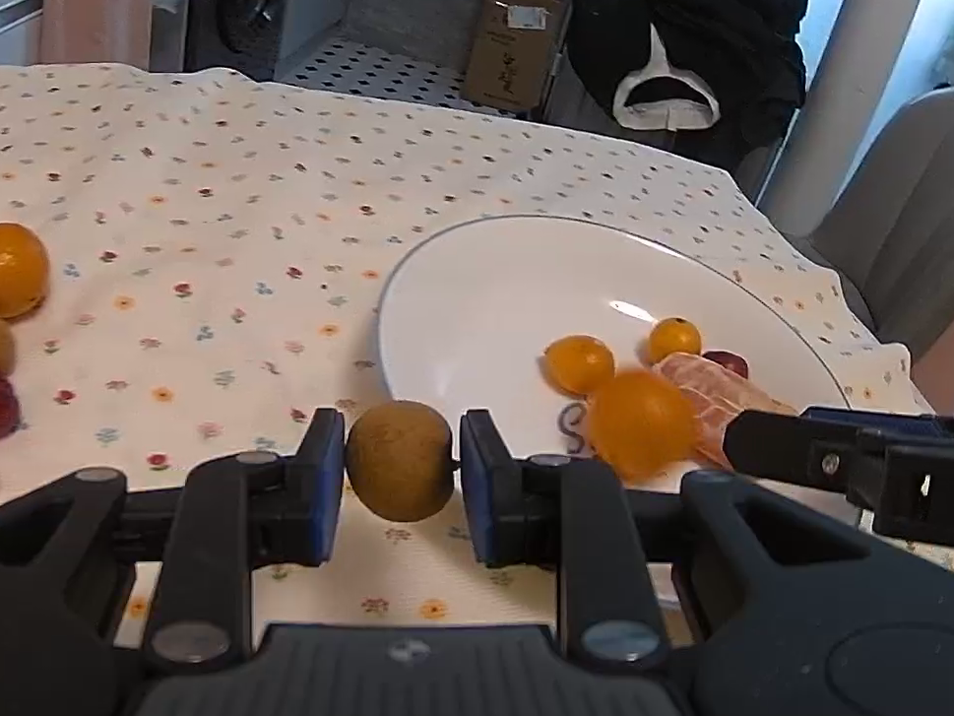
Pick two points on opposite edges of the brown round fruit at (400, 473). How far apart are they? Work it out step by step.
Physical size ≈ 2.4 cm
Opposite edges: (400, 401), (400, 523)
Apparent size = 523 - 401 = 122 px
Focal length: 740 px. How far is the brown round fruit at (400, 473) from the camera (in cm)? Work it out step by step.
Distance from the camera = focal length * physical size / apparent size = 740 * 2.4 / 122 = 14.6 cm
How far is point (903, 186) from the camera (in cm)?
102.3
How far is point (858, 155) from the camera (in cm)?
114.1
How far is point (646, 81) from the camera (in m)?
1.15
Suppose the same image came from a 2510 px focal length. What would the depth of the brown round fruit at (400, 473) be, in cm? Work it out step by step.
Distance from the camera = focal length * physical size / apparent size = 2510 * 2.4 / 122 = 49.4 cm
